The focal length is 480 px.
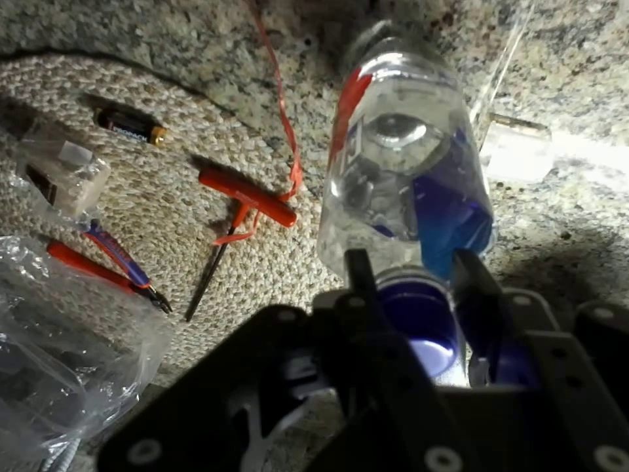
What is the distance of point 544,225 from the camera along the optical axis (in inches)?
18.37

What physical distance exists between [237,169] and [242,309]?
17.1 cm

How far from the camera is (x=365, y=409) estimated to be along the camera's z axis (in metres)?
0.093

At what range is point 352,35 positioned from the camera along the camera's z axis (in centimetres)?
27.6

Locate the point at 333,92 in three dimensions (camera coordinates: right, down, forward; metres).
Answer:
(0.012, -0.091, 0.302)

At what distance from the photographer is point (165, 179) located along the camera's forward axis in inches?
14.99

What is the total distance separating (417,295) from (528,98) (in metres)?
0.311

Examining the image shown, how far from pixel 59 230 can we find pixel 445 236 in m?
0.401

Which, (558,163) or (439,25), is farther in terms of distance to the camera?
(558,163)

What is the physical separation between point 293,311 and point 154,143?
0.859 ft

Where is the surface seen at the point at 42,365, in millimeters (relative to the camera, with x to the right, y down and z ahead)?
(-230, 110, 413)

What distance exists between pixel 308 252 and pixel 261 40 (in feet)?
0.564

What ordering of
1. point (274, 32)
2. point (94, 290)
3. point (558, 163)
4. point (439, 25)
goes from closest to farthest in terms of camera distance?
point (439, 25), point (274, 32), point (558, 163), point (94, 290)

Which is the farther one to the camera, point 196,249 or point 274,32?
point 196,249

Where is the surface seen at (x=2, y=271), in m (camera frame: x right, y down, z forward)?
(-0.291, 0.033, 0.456)

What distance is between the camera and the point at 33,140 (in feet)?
1.165

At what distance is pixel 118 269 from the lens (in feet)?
1.572

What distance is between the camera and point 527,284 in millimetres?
523

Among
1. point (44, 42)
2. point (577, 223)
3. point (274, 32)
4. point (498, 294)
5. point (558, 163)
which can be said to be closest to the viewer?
point (498, 294)

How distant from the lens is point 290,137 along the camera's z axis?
0.995ft

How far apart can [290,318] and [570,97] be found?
14.23 inches

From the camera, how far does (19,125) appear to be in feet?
1.246
